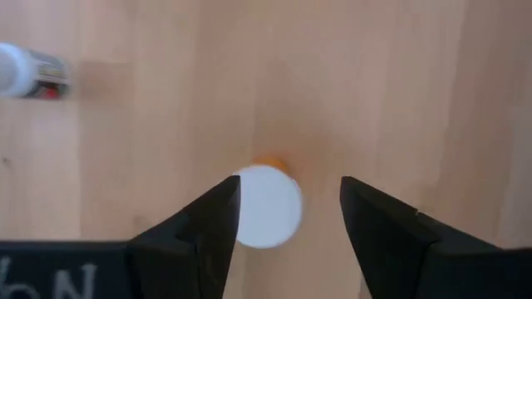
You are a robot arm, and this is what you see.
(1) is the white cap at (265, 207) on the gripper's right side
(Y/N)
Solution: N
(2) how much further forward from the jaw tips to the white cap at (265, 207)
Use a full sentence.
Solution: Measured along the approach axis, the fingertips are short of the white cap at (265, 207) by 32 mm.
